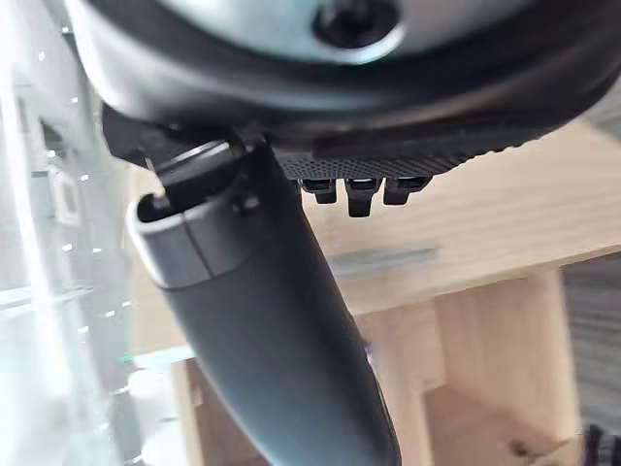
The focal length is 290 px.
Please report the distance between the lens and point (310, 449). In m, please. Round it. 0.07 meters
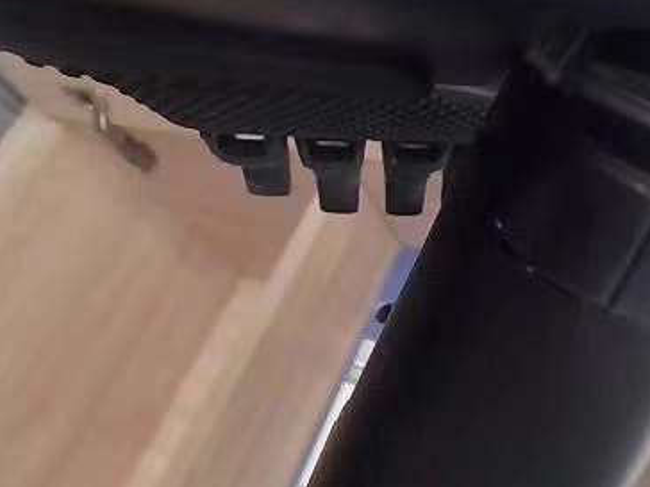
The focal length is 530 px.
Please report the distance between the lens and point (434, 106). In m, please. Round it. 0.07 meters
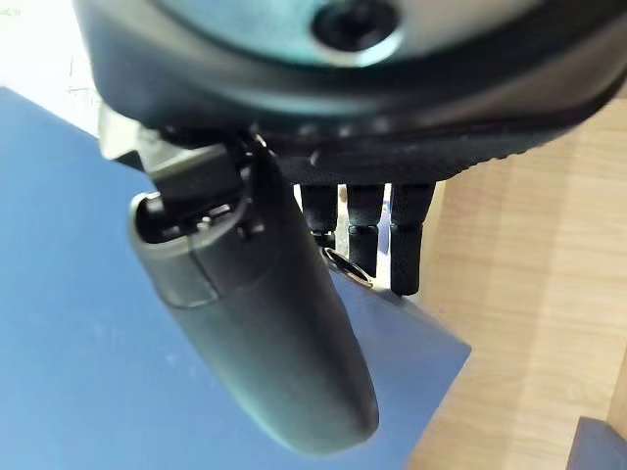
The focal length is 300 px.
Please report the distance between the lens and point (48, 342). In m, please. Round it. 0.11 meters
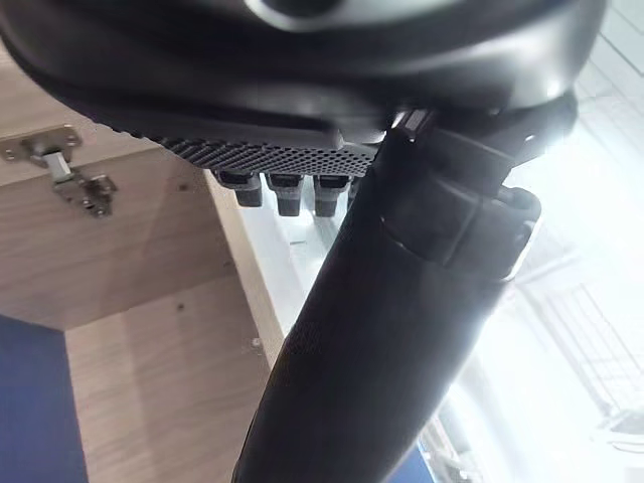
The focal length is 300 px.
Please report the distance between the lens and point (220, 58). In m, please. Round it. 0.04 meters
